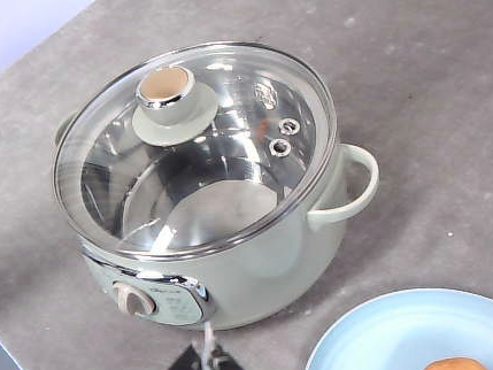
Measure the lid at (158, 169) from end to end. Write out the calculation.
Actual span ~ 23.4 cm
Edges: (69, 217), (323, 84)
Span in pixels = sqrt((323 - 69)**2 + (217 - 84)**2) = 287 px
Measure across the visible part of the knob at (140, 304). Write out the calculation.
Actual span ~ 3.3 cm
Edges: (115, 294), (154, 311)
Span in pixels = sqrt((154 - 115)**2 + (311 - 294)**2) = 43 px
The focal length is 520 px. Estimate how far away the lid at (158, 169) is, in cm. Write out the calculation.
Depth = focal length * actual span / span in pixels = 520 * 23.4 / 287 = 42.4 cm
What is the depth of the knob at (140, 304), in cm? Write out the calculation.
Depth = focal length * actual span / span in pixels = 520 * 3.3 / 43 = 39.9 cm
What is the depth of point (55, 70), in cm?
78.1
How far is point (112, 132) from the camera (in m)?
0.483
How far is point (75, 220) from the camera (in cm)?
41.0
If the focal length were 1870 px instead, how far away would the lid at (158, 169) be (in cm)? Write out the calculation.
Depth = focal length * actual span / span in pixels = 1870 * 23.4 / 287 = 152.5 cm
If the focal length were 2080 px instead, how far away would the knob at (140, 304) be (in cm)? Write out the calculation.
Depth = focal length * actual span / span in pixels = 2080 * 3.3 / 43 = 159.6 cm
